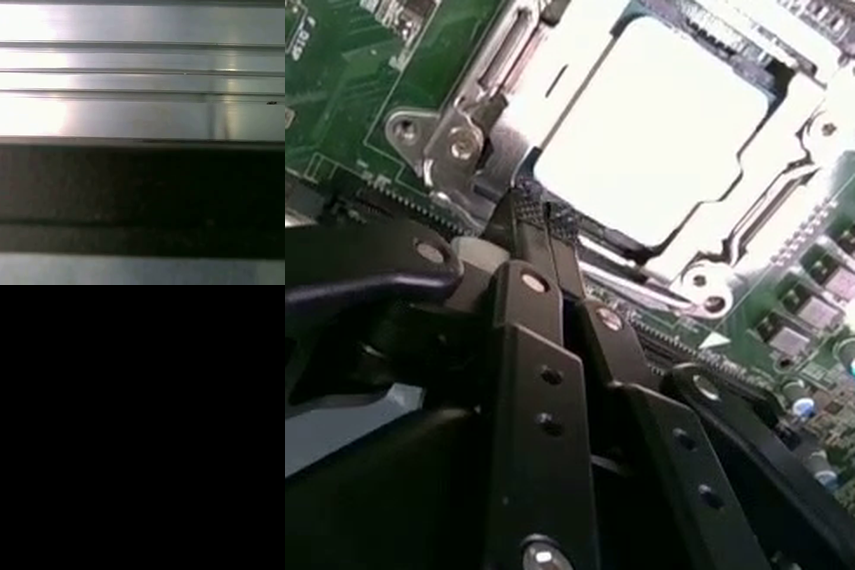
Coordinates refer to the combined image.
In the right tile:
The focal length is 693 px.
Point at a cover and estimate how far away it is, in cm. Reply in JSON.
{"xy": [496, 67], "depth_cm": 14.7}
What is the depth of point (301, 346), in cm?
9.6
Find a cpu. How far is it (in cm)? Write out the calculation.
Pixel: (670, 129)
Edges: (600, 220), (713, 55)
Span in the image = √((713 - 600)² + (220 - 55)²) = 200 px
Real span ≈ 4.3 cm
Distance from the camera = focal length × real span / span in the image = 693 × 4.3 / 200 = 14.9 cm
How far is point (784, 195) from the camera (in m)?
0.166
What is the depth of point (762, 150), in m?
0.157
